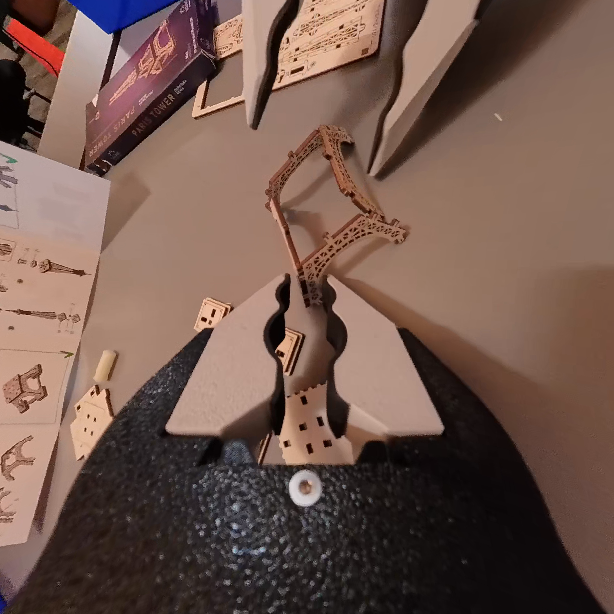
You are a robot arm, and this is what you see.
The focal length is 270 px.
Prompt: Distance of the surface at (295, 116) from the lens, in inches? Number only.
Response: 7.3

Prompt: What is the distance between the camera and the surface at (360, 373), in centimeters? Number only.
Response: 7.9

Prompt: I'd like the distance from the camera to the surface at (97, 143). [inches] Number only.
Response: 11.2

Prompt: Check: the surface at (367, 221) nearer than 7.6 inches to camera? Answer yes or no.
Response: Yes.

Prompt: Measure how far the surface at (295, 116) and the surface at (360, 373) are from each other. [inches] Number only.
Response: 7.5

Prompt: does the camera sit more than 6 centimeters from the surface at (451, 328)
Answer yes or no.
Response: Yes.

